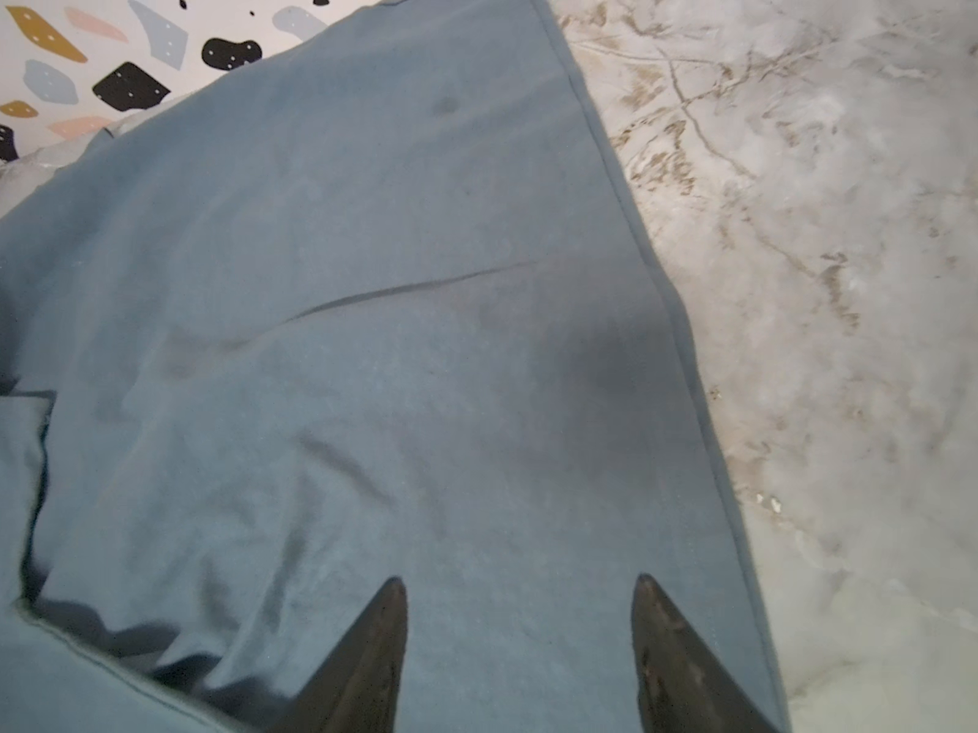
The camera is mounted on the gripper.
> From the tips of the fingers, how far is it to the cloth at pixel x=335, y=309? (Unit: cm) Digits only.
19.7
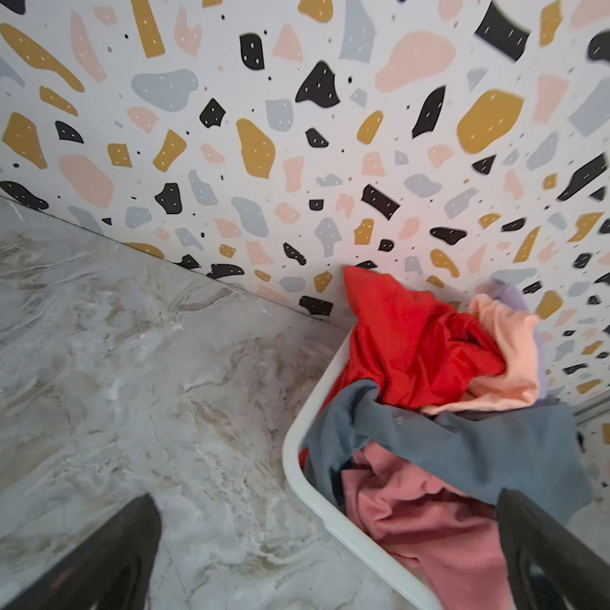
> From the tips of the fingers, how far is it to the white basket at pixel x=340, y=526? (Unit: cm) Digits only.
20.8
